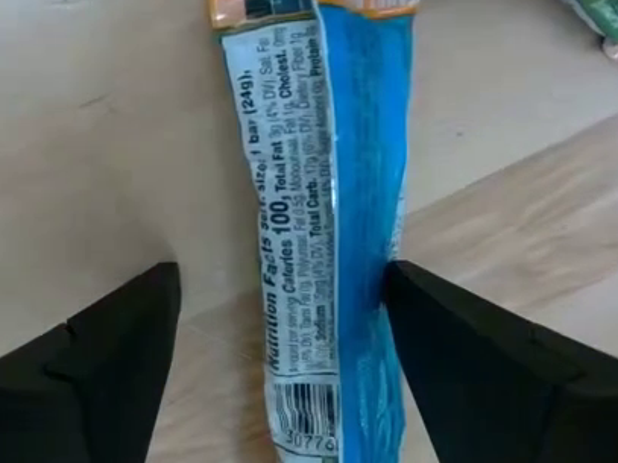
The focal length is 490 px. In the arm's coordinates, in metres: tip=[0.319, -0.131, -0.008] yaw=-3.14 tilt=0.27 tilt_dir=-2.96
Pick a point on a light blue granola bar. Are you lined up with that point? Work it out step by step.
Light blue granola bar: pixel (325, 211)
Going straight down, the gripper lands at: (286, 286)
Gap right in the image: about 0.002 m
Gap up in the image: about 0.021 m
Image right, in the arm's axes = (cos(yaw), sin(yaw)) = (cos(-3.14), sin(-3.14)) = (-1.000, -0.002)
Image up, in the arm's axes = (-sin(yaw), cos(yaw)) = (0.002, -1.000)
Move = gap right * image right + gap up * image up = 0.002 * (-1.000, -0.002) + 0.021 * (0.002, -1.000) = (-0.002, -0.021) m
Target = tip + move = (0.319, -0.131) + (-0.002, -0.021) = (0.317, -0.152) m
Length of the move = sqrt((-0.002)^2 + (-0.021)^2) = 0.021 m
Lined up (within 0.02 m)? 0.021 >= 0.02, so no
